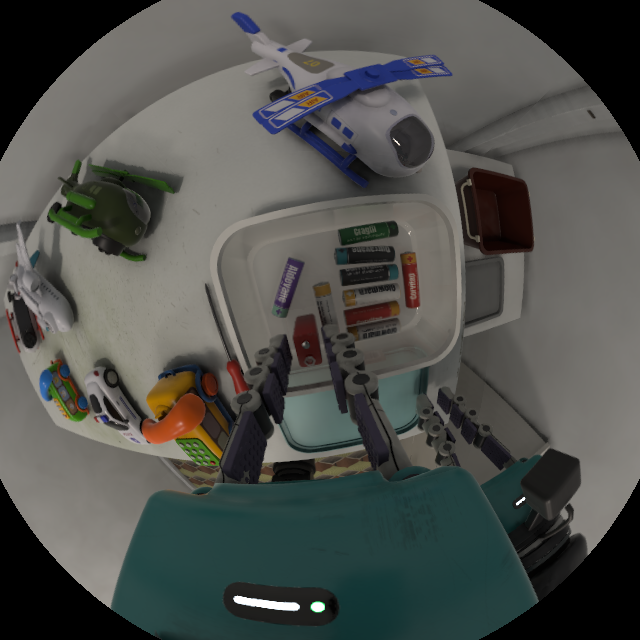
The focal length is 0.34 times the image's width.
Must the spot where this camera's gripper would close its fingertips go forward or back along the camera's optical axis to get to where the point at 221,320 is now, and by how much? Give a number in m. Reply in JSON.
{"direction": "forward", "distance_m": 0.042}

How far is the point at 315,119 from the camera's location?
10.7 cm

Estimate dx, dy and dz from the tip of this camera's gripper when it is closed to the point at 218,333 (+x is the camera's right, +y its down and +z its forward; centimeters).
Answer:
(-9.0, -1.1, 4.6)

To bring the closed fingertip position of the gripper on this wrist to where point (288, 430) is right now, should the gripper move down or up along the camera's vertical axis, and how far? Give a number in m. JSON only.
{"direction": "down", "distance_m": 0.110}

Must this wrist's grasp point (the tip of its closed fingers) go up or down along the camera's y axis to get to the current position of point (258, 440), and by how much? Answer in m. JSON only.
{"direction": "down", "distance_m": 0.028}

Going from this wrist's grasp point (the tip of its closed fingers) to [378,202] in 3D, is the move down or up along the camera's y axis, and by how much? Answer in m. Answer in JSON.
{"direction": "up", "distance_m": 0.098}

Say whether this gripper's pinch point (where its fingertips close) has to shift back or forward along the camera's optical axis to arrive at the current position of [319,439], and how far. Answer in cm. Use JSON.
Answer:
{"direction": "forward", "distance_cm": 9.9}

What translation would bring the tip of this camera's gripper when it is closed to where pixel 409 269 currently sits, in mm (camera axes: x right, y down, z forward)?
(85, -67, 21)

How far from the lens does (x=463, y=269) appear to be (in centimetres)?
18.6

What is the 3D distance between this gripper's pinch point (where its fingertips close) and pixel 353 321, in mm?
55

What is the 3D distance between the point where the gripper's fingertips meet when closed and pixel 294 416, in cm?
12.2

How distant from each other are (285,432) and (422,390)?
0.175m

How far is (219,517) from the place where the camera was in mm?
28

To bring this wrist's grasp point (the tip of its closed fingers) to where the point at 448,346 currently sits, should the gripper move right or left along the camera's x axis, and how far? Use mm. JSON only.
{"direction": "right", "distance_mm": 115}

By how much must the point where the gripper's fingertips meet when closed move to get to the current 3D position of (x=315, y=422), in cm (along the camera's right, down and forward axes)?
(0.4, 9.7, 8.7)

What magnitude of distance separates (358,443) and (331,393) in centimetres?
9.6

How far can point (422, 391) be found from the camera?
0.231 meters

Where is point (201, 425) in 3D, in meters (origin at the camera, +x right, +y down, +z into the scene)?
(-0.116, 0.103, 0.171)

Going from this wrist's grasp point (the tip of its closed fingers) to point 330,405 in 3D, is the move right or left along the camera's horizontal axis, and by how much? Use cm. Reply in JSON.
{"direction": "right", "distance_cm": 2.1}

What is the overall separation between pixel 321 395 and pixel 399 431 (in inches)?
5.10
